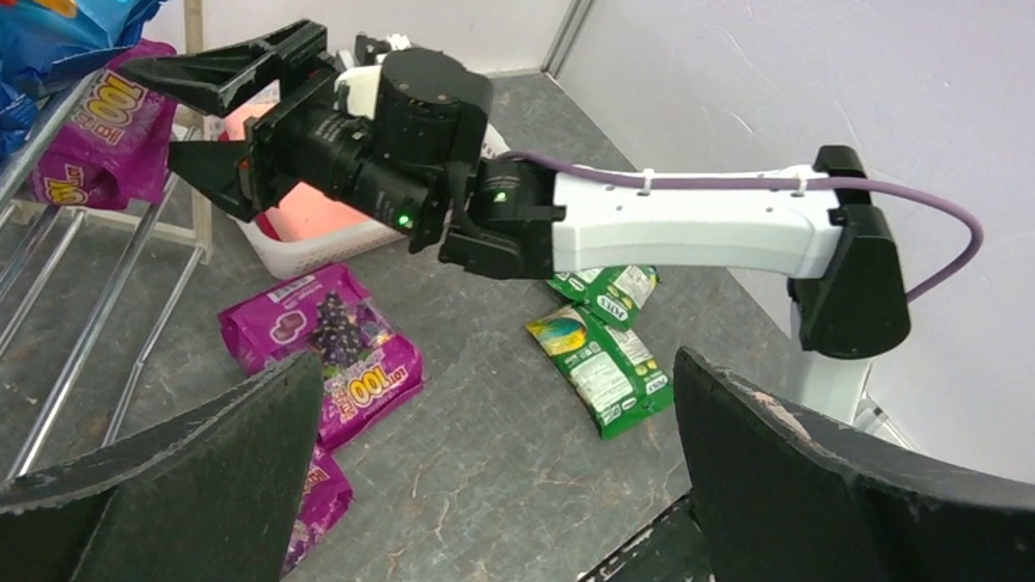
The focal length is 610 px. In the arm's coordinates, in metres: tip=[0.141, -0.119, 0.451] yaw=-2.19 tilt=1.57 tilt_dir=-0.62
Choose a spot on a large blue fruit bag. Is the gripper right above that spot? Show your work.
Large blue fruit bag: pixel (23, 14)
Where the gripper would land: below the image
Offset right in the image ≈ -0.192 m
Offset up in the image ≈ 0.175 m
Image right, in the arm's axes = (cos(yaw), sin(yaw)) = (cos(-2.19), sin(-2.19)) = (-0.580, -0.814)
Image up, in the arm's axes = (-sin(yaw), cos(yaw)) = (0.814, -0.580)
Move = offset right · image right + offset up · image up = -0.192 · (-0.580, -0.814) + 0.175 · (0.814, -0.580) = (0.254, 0.055) m
Goal = tip + move = (0.141, -0.119) + (0.254, 0.055) = (0.395, -0.064) m
Length of the move = √(0.254² + 0.055²) = 0.260 m
Lined up (within 0.02 m)? 0.260 ≥ 0.02, so no
